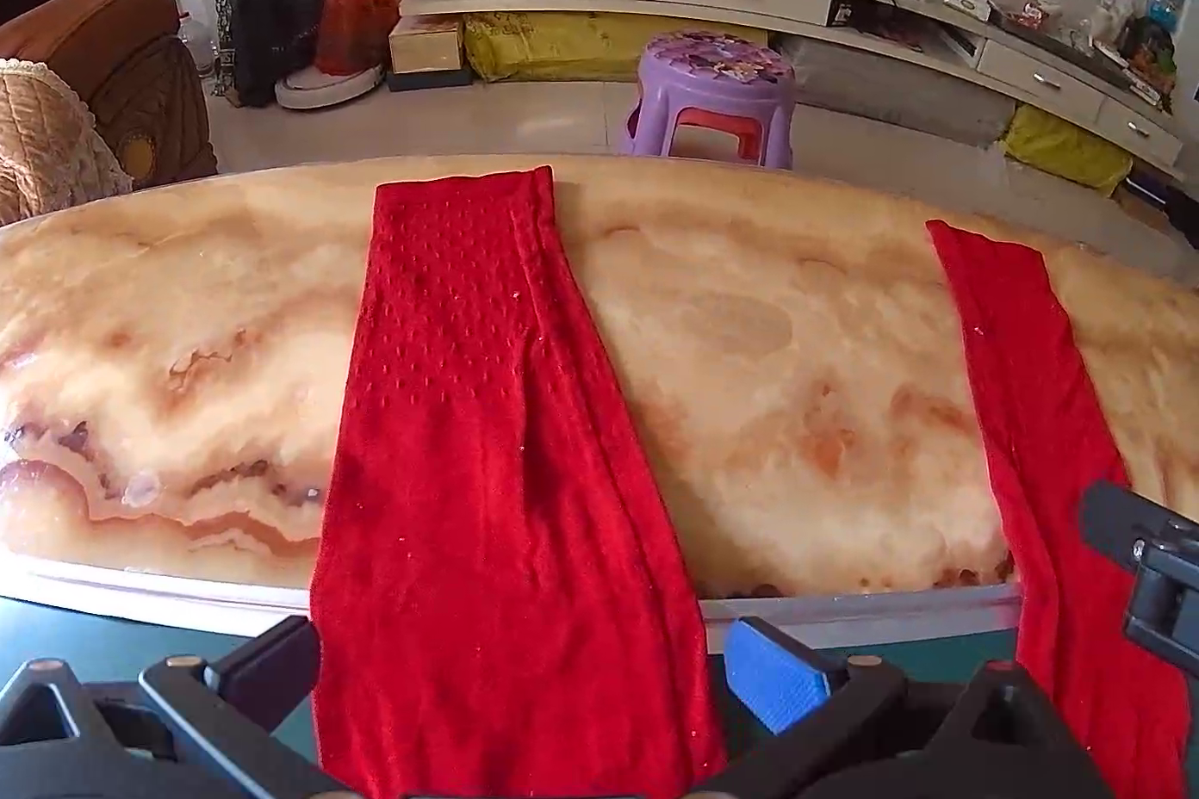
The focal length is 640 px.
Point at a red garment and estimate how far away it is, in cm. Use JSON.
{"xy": [505, 609], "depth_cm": 19.5}
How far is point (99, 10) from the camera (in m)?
0.69
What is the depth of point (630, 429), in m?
0.24
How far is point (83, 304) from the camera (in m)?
0.32
